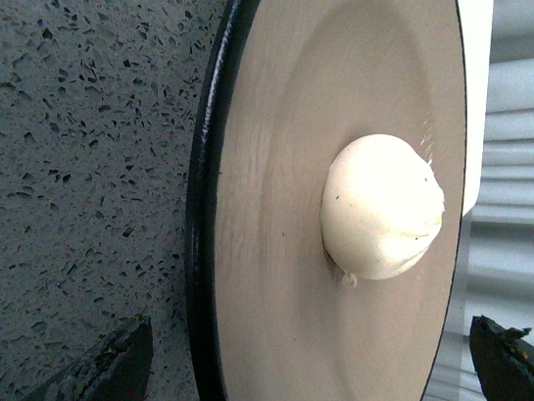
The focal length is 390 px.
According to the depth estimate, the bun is 5.2 inches from the camera.
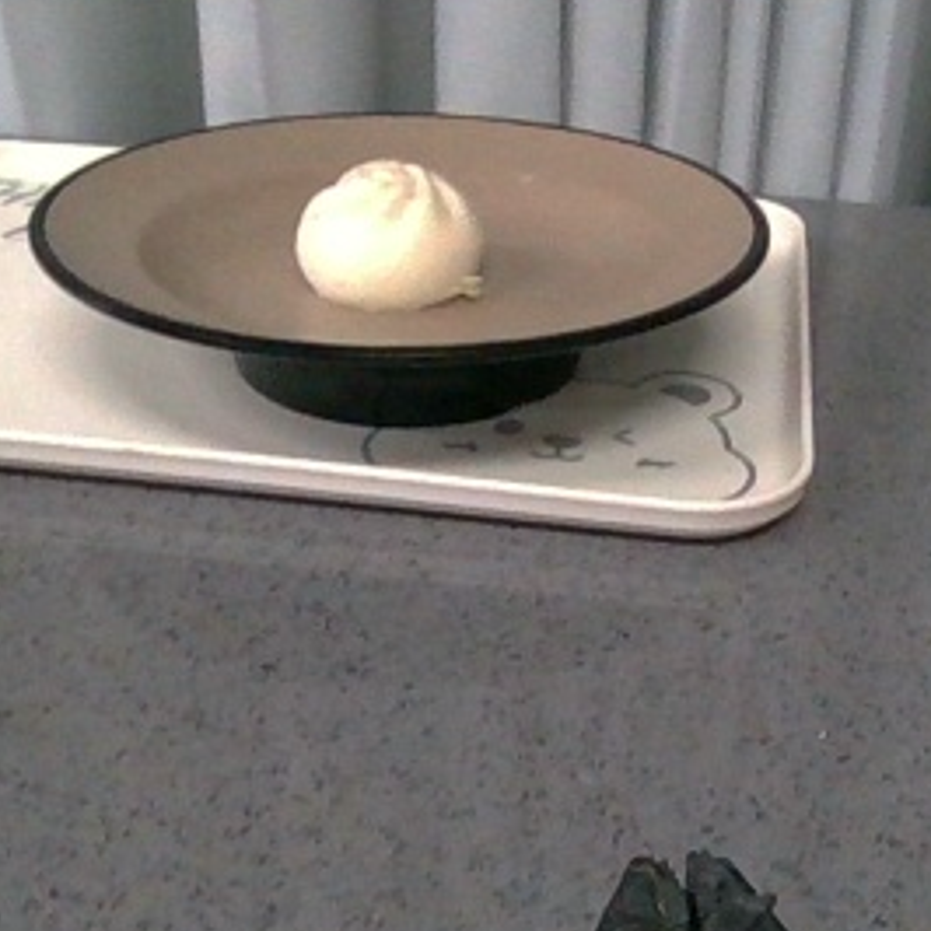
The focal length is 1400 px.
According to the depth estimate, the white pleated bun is 16.5 inches from the camera.
